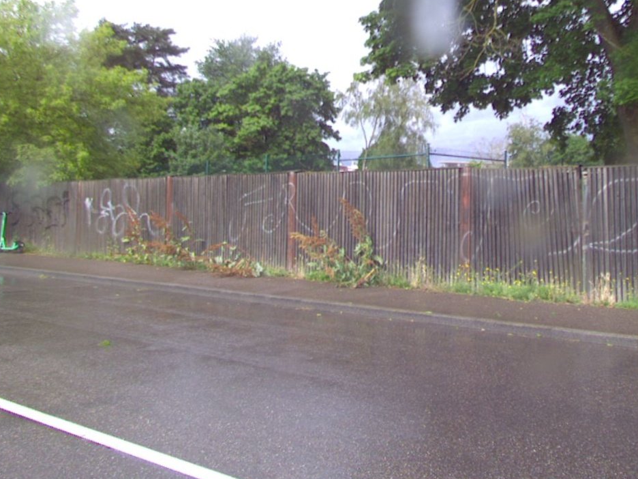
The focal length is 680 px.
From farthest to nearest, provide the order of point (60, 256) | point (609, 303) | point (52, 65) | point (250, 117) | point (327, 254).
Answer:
point (250, 117), point (52, 65), point (60, 256), point (327, 254), point (609, 303)

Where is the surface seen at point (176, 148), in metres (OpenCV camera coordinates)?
(-13.25, -8.27, 63.96)

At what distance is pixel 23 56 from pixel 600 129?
57.9 ft

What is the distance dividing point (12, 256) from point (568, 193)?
16.0m

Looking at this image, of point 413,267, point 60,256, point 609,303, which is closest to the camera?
point 609,303

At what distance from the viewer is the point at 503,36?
1529 cm

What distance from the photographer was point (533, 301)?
10.2 m

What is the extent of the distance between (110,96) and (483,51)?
12.9 meters

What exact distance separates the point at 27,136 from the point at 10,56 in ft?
7.93

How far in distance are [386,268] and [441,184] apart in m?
1.86

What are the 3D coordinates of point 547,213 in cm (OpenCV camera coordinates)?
(356, -39, 1036)

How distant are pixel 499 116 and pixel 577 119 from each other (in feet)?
8.37

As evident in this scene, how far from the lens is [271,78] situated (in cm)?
7078

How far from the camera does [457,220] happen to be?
37.6 feet

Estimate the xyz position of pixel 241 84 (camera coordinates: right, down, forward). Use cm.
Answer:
(-782, -1537, 6920)

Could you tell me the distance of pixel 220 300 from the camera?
38.0ft

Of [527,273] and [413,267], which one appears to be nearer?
[527,273]

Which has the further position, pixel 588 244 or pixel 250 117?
pixel 250 117

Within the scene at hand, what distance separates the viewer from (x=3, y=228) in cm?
2048

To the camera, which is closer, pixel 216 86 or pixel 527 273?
pixel 527 273

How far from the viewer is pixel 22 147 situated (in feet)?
68.1

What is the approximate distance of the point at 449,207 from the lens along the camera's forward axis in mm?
11563

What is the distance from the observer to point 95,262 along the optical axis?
17889 millimetres
